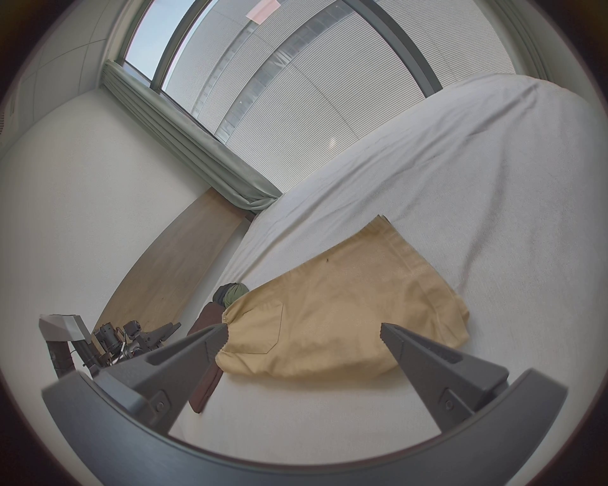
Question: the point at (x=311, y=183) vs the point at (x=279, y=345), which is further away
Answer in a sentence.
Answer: Of the point at (x=311, y=183) and the point at (x=279, y=345), the more remote from the camera is the point at (x=311, y=183).

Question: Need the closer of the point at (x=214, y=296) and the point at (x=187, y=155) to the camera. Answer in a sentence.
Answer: Looking at the point at (x=214, y=296) and the point at (x=187, y=155), the camera sits closer to the point at (x=214, y=296).

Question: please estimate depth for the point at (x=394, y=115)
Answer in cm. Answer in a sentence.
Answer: The point at (x=394, y=115) lies at roughly 79.4 cm from the camera.

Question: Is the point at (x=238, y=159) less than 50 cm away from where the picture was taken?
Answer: No

